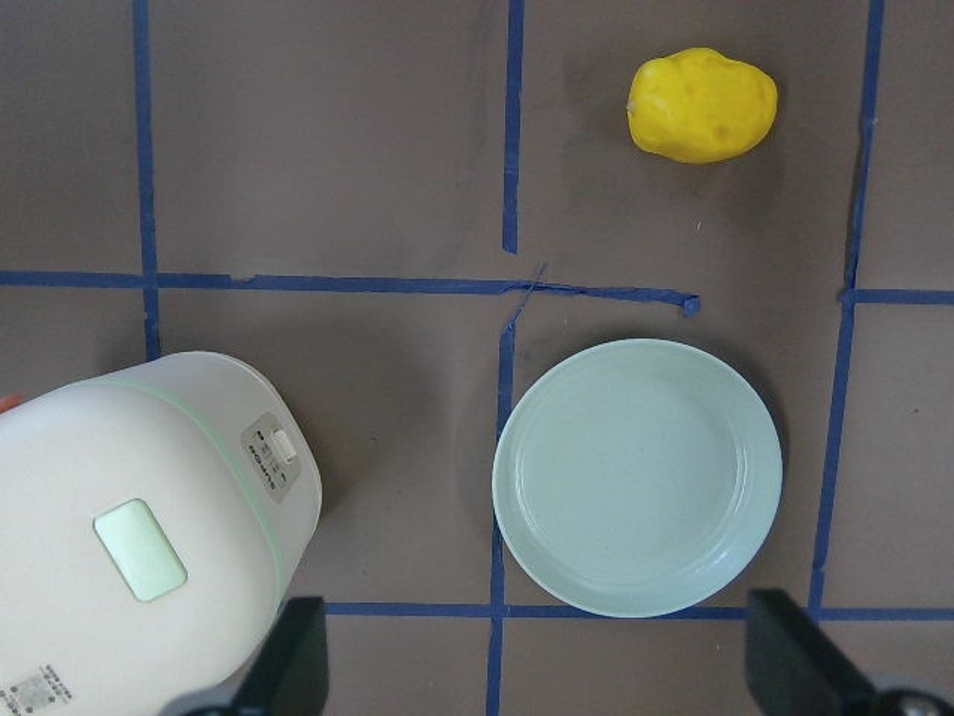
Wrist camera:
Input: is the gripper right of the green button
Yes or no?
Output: Yes.
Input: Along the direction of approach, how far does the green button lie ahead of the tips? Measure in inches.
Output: 5.7
